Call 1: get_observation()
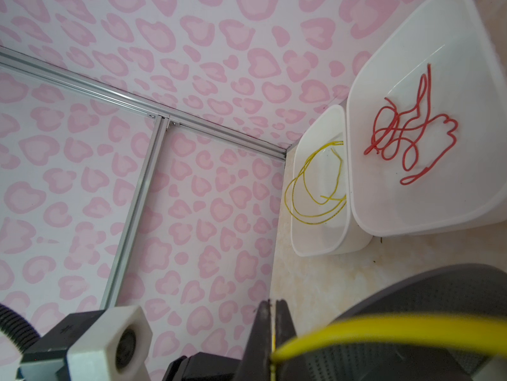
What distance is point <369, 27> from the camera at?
It's roughly 331 mm from the lens.

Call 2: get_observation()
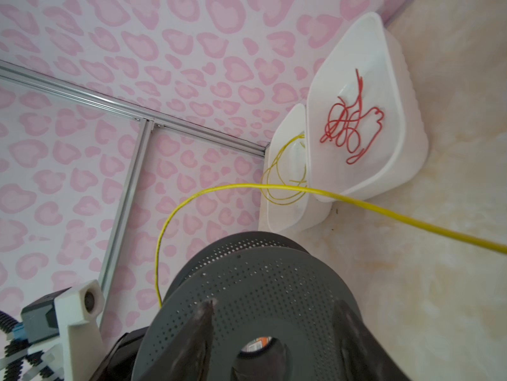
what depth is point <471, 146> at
I'd say 198 mm.

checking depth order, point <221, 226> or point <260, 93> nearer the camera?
Point <260, 93> is closer to the camera.

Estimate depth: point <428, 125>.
I'd say 241 mm.

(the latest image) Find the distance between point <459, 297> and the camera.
Looks like 185 mm.

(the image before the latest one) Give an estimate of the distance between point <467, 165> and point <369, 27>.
Just about 258 mm.

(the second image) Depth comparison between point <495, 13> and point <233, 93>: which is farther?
Point <233, 93>.

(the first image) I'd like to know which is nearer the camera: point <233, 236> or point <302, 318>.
Looks like point <302, 318>.

